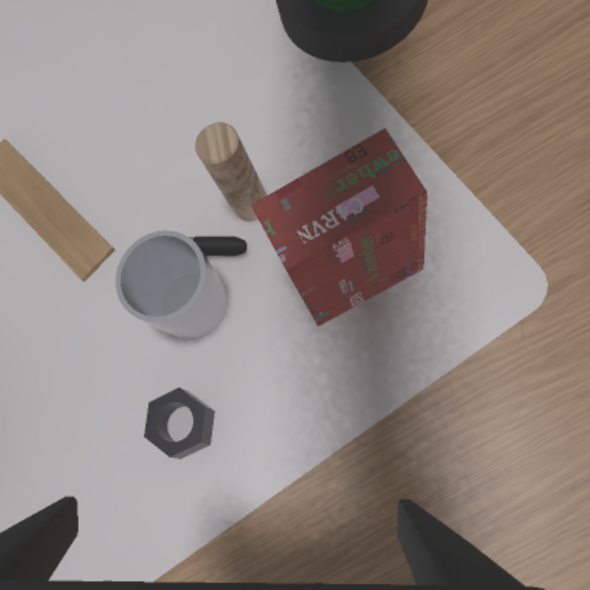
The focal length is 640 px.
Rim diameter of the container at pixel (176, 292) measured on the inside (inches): 1.7
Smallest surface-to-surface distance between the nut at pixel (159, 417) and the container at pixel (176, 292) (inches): 1.1
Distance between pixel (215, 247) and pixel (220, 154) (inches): 2.6
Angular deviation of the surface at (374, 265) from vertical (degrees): 0
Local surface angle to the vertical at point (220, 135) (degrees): 90
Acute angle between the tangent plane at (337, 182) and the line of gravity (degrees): 90
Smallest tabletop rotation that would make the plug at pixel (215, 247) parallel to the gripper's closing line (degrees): 5
